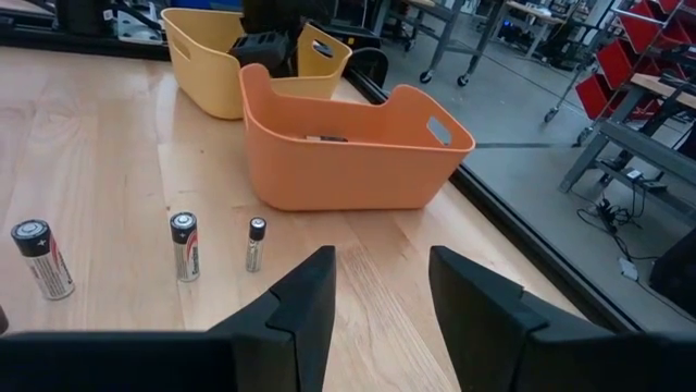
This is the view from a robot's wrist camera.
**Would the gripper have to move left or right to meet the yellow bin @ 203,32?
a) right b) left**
b

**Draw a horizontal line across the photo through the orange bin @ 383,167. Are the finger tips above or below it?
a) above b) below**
b

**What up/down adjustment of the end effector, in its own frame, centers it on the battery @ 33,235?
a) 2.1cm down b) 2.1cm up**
a

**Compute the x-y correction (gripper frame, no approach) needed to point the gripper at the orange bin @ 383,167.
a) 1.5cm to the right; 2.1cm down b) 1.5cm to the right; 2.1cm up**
a

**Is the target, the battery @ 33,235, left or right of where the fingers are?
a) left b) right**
a

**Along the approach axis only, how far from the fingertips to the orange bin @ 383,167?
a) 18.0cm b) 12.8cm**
a

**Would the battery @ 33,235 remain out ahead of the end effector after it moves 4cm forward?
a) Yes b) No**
a

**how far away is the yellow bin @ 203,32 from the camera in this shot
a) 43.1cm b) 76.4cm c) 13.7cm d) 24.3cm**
a

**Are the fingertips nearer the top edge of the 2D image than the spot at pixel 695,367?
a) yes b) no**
a

